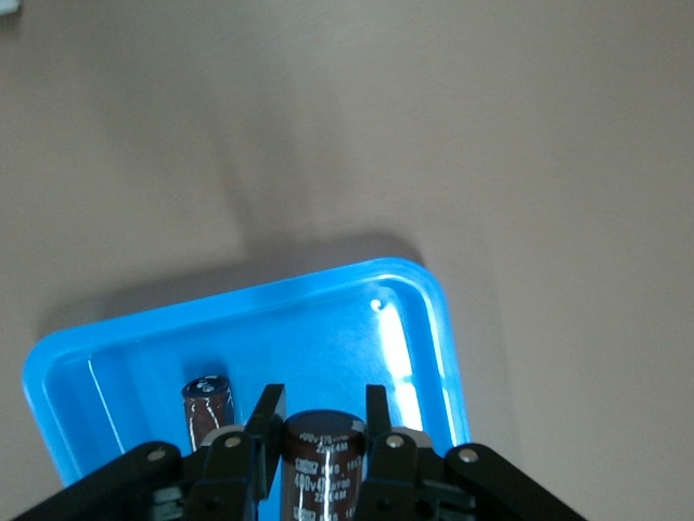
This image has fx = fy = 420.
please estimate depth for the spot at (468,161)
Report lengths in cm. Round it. It's about 27 cm away.
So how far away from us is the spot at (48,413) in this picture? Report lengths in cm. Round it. The camera is 26 cm from the spot at (48,413).
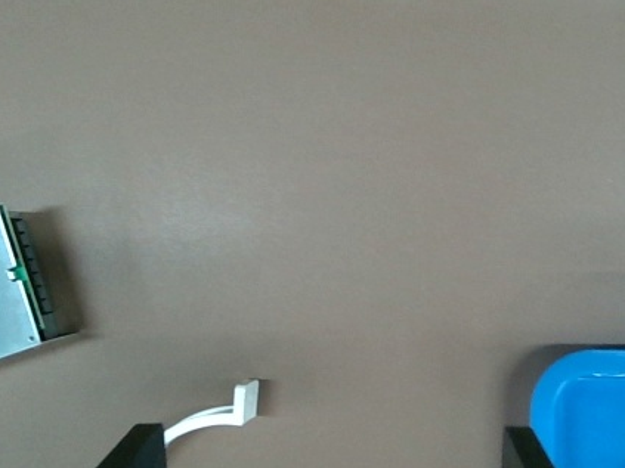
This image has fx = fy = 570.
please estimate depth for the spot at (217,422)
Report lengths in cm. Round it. It's about 37 cm away.
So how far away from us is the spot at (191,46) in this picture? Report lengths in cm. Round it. The camera is 40 cm from the spot at (191,46).
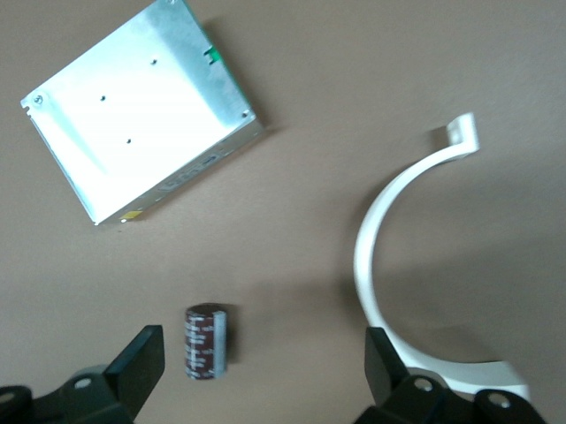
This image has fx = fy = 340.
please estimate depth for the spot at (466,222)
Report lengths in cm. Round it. It's about 24 cm away.
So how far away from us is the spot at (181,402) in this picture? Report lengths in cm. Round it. The camera is 27 cm from the spot at (181,402).
